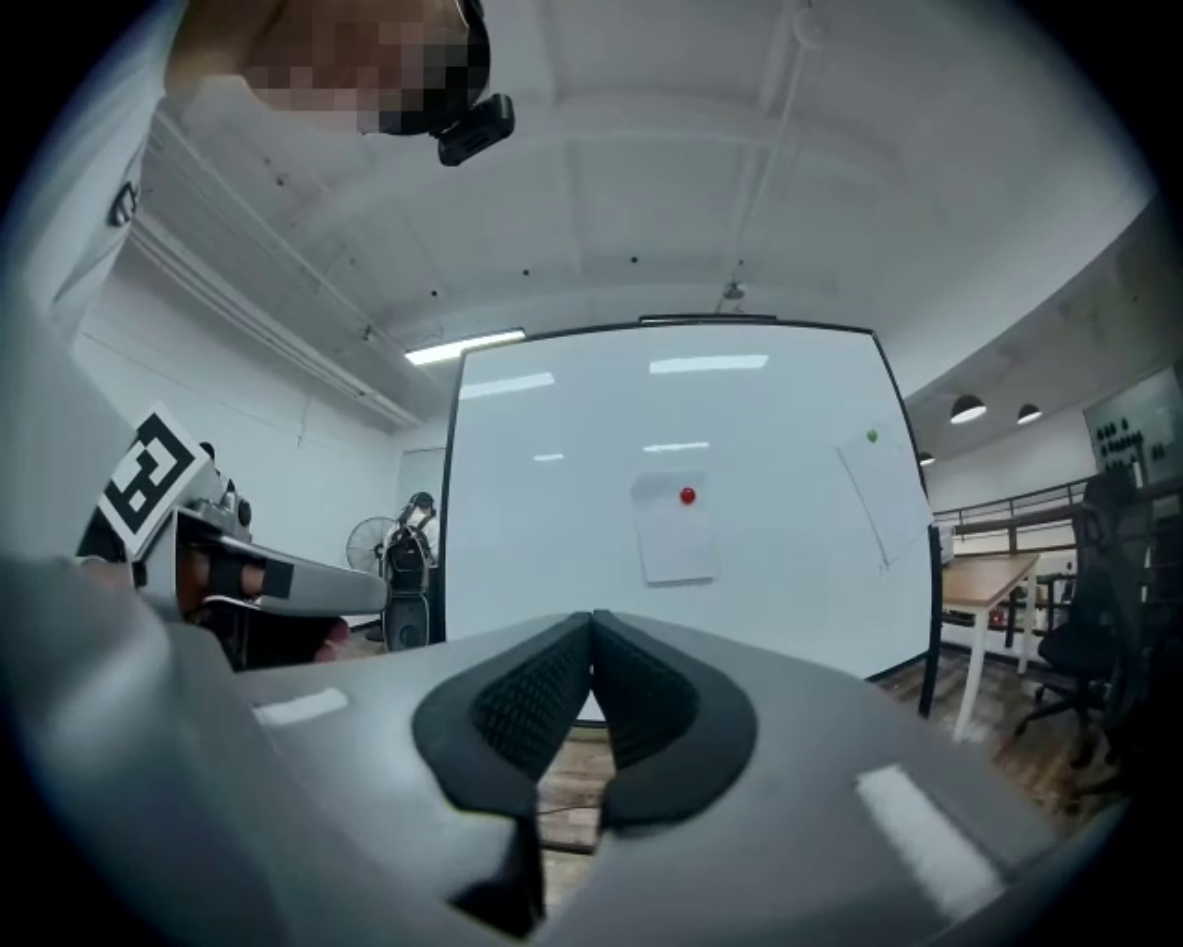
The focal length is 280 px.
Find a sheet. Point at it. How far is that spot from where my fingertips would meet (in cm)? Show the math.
Where the fingertips would meet: pixel (574, 601), depth: about 10.7 cm
Sheet: pixel (675, 531), depth: about 50.2 cm
Ahead = object depth - fingertip depth = 50.2 - 10.7 = 39.5 cm
Right of the fingertips: about 16.2 cm
Down from the fingertips: about 6.3 cm
Straight-line distance = sqrt(ahead^2 + right^2 + down^2) = sqrt(39.5^2 + 16.2^2 + 6.3^2) = 43.2 cm
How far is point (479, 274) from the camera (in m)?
2.290
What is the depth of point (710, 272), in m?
2.338
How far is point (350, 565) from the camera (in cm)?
257.4
